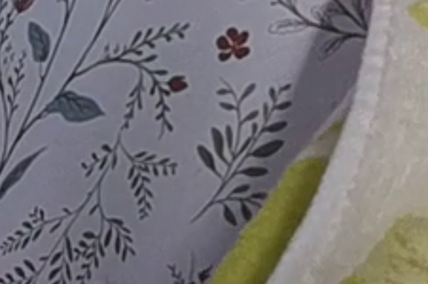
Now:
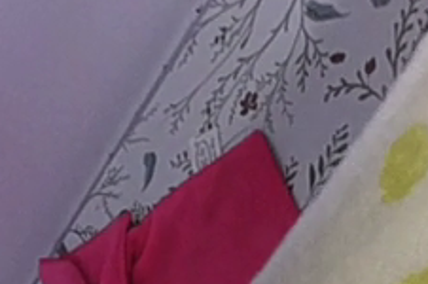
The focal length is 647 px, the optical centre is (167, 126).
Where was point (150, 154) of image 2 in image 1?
out of view
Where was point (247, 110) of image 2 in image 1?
out of view
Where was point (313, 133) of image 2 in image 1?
out of view
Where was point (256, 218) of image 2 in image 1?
out of view
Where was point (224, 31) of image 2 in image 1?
out of view
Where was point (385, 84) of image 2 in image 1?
out of view
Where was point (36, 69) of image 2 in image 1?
out of view
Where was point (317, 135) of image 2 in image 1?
out of view
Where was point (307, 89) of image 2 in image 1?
out of view
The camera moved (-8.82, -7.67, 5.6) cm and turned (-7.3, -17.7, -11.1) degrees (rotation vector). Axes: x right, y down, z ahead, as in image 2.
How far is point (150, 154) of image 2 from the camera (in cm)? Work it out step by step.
Same point in image 1: out of view, so can't triangulate
Depth ≈ 44.9 cm
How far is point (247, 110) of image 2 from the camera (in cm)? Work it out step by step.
Same point in image 1: out of view, so can't triangulate
Depth ≈ 39.2 cm
